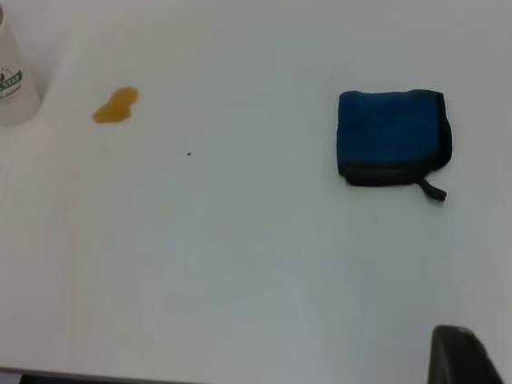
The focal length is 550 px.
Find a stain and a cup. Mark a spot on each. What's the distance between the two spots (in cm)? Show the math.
Stain: pixel (115, 111), depth: about 63.3 cm
Cup: pixel (19, 95), depth: about 60.5 cm
Difference across the image: about 9.6 cm
Depth difference = 63.3 - 60.5 = 2.8 cm
Total distance = sqrt(difference across the image^2 + depth difference^2) = sqrt(9.6^2 + 2.8^2) = 10.0 cm
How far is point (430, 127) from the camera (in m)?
0.57
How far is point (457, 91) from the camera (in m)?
0.62
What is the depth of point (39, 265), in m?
0.54
